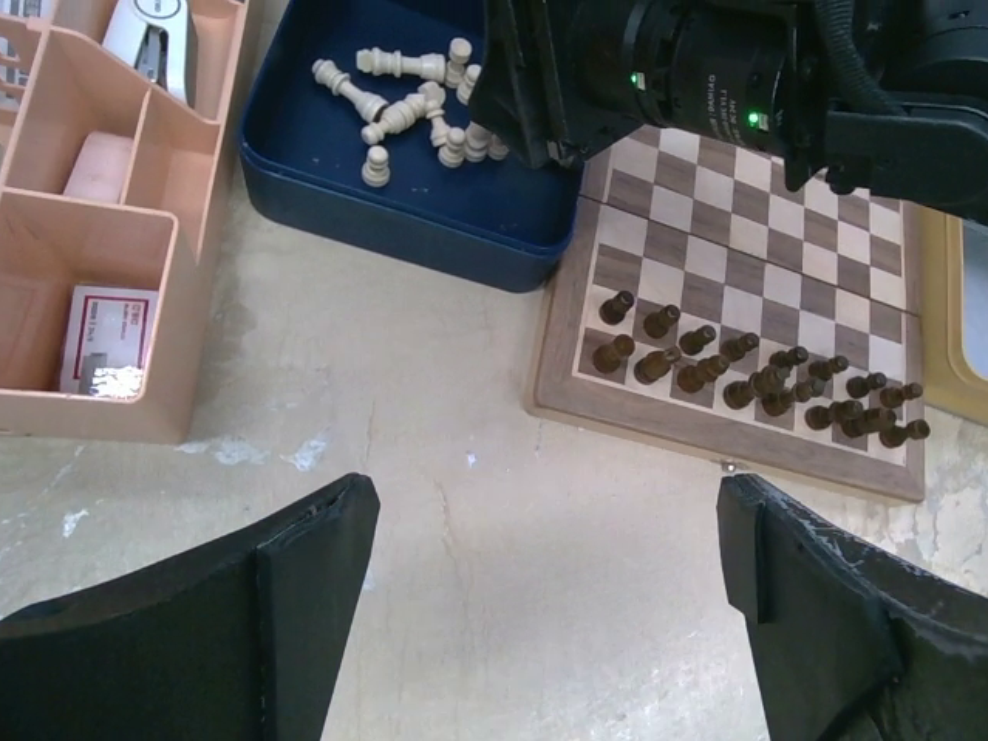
- By how much should the gripper move forward to bring its tips level with the board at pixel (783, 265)?
a. 146 millimeters
b. 298 millimeters
- b.
- By how much should the gripper move forward to bring its tips level with the stapler?
a. 477 millimeters
b. 154 millimeters
c. 271 millimeters
d. 88 millimeters
- c.
- By how much should the gripper move forward to bring its tips level with the dark blue tray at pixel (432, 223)?
a. 222 millimeters
b. 109 millimeters
- a.
- By how much should the gripper move forward to bring its tips level with the beige pawn at pixel (455, 149)?
a. 309 millimeters
b. 164 millimeters
- a.
- How far do I need to slide sideways to line up with the stapler?
a. right 217 millimeters
b. left 217 millimeters
- b.
- lateral delta fingertips to the board
a. right 147 millimeters
b. left 147 millimeters
- a.
